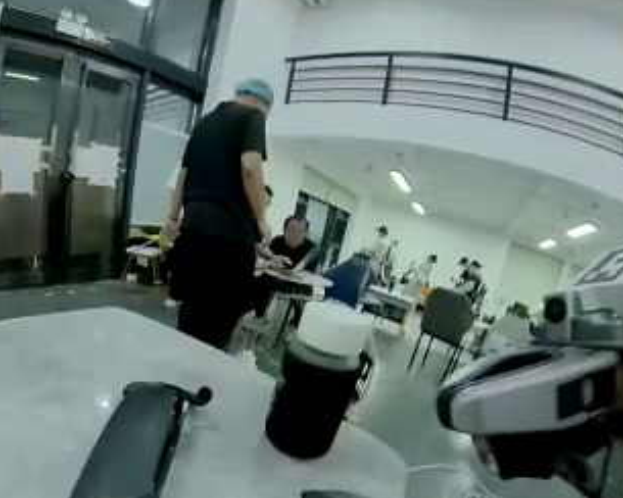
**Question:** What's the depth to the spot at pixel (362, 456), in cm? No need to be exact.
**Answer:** ~31 centimetres

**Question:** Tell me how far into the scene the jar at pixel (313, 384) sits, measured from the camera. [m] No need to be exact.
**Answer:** ~0.27 metres

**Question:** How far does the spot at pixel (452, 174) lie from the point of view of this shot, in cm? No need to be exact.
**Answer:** ~462 centimetres

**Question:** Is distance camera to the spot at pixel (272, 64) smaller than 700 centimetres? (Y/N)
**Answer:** Y

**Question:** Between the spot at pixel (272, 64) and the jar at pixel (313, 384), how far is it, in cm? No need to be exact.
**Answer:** ~540 centimetres

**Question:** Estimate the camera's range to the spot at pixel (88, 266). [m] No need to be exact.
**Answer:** ~2.86 metres

